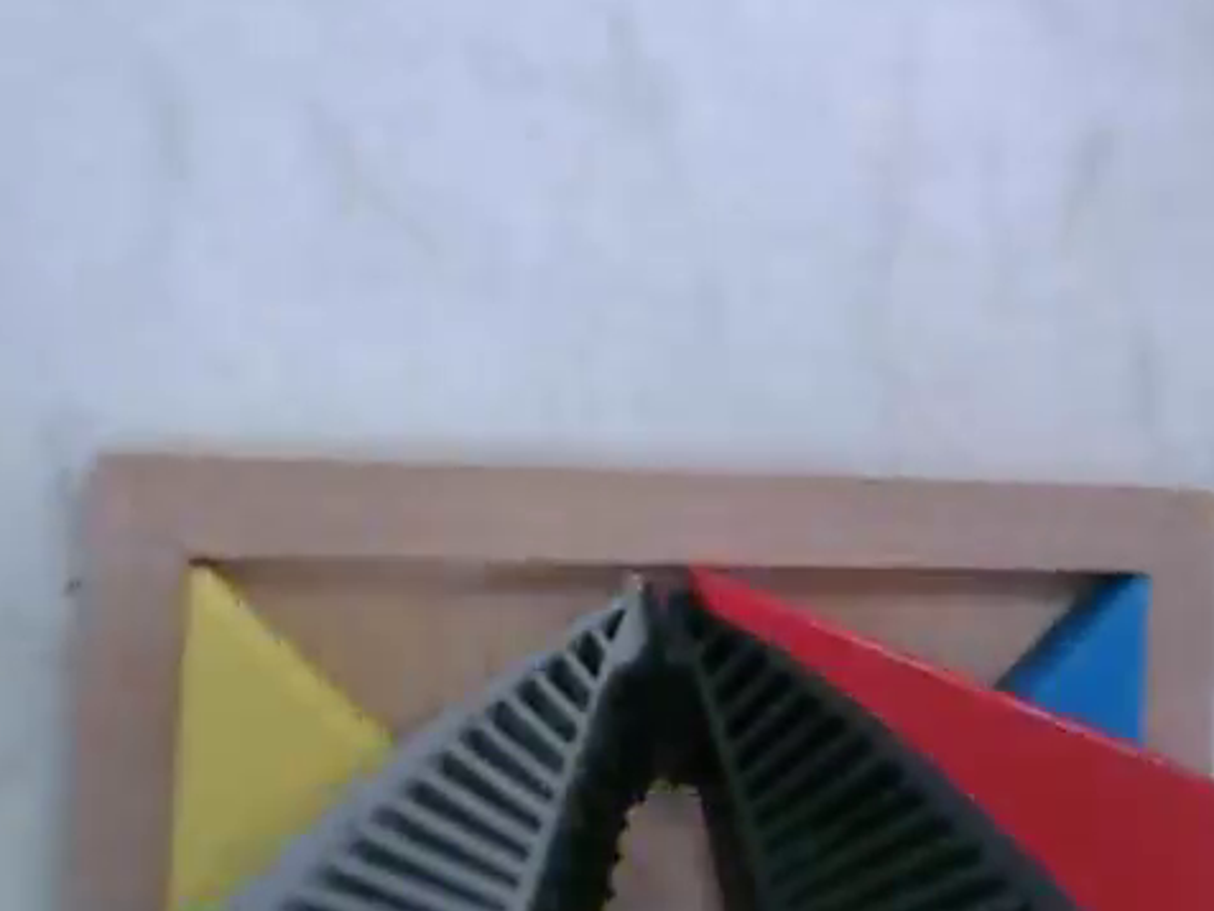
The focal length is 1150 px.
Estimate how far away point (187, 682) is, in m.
0.114
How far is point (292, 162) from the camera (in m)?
0.122
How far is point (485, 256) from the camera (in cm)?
12.6
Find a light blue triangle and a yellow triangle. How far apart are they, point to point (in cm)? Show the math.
Light blue triangle: at (1082, 669), depth ≈ 13.1 cm
Yellow triangle: at (266, 738), depth ≈ 11.6 cm
Difference across the image ≈ 8.6 cm
Depth difference = 13.1 − 11.6 = 1.5 cm
Distance = √(difference across the image² + depth difference²) = √(8.6² + 1.5²) = 8.7 cm
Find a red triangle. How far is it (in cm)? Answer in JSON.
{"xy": [1156, 848], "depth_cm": 12.2}
